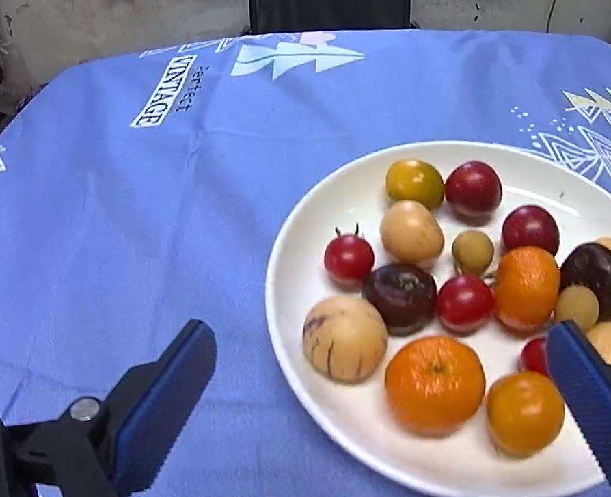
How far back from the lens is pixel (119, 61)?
0.528 metres
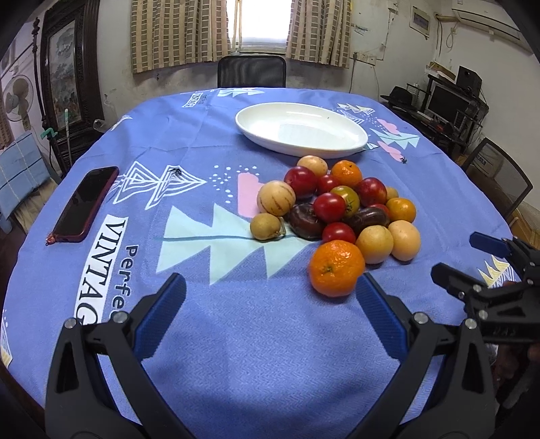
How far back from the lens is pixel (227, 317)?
0.144 metres
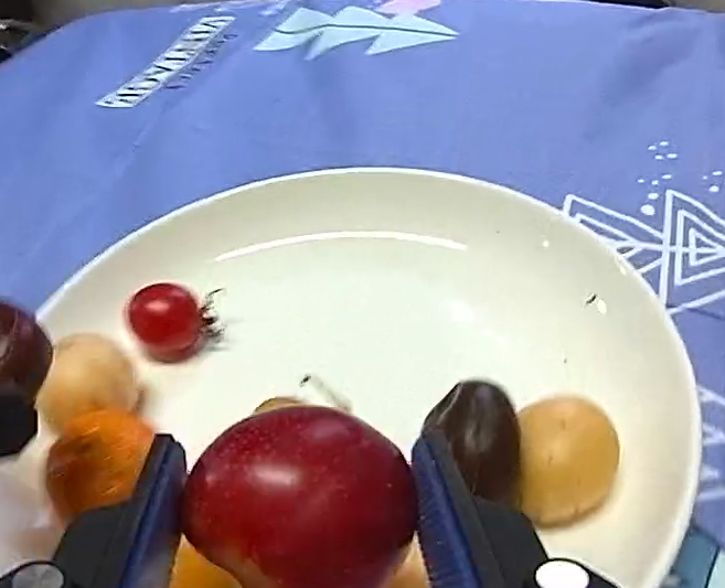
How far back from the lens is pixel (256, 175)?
0.389 metres
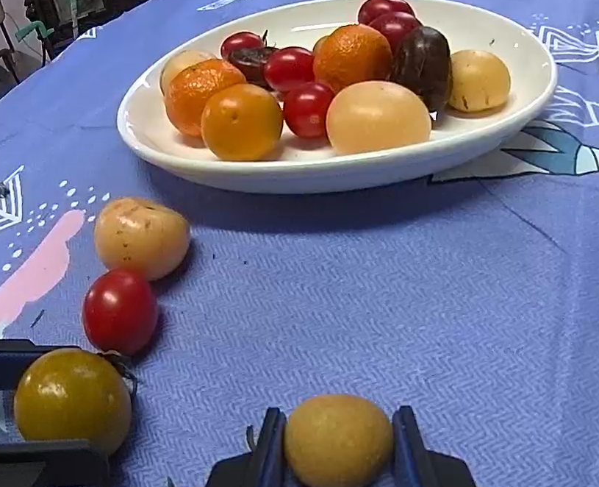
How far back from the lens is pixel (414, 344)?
0.140 metres
